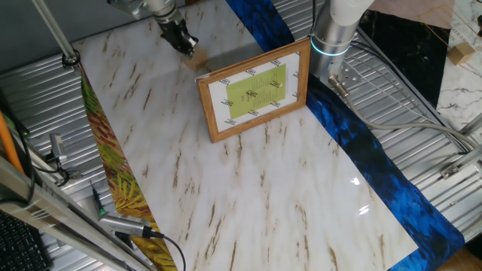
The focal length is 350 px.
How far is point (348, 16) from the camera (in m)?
0.938
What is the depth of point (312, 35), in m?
1.077
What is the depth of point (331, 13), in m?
0.945
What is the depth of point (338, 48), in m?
1.051
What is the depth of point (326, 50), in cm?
106.4
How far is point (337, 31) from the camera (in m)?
0.991
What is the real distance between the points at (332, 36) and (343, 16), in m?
0.082
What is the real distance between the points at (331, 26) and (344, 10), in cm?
7.0
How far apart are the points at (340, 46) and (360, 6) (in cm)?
15.4
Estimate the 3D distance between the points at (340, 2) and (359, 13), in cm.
7.9
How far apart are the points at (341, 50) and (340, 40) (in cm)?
5.2
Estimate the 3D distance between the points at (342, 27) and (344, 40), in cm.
5.8
